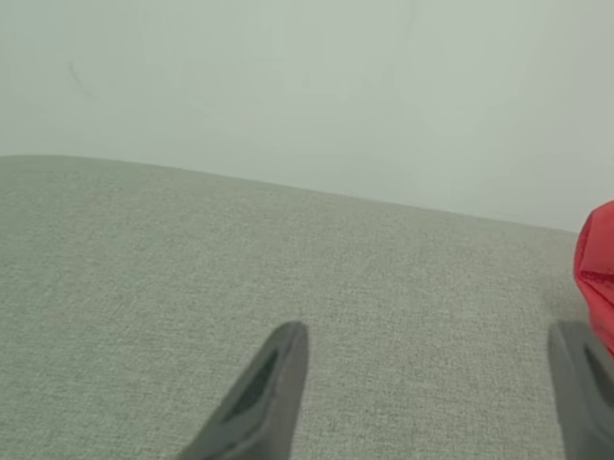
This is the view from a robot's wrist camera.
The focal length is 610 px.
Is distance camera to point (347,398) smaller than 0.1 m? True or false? false
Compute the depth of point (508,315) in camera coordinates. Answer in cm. 33.0 cm
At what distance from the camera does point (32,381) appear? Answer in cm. 27.0 cm
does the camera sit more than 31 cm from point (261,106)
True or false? true
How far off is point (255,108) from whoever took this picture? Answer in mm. 665 mm
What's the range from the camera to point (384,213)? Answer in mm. 467 mm
